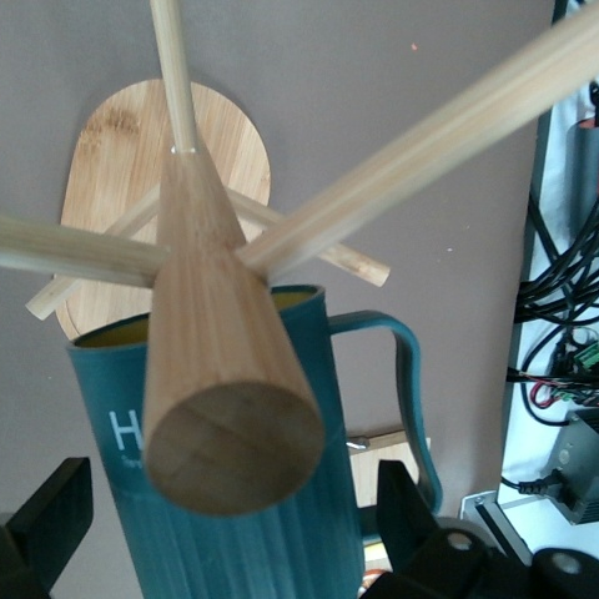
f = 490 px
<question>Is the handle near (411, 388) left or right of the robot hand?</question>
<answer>right</answer>
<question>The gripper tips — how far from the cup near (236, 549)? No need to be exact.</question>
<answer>4 cm</answer>
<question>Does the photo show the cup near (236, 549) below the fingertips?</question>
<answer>yes</answer>
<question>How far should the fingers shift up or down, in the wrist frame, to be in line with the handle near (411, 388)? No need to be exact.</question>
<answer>3 cm up</answer>
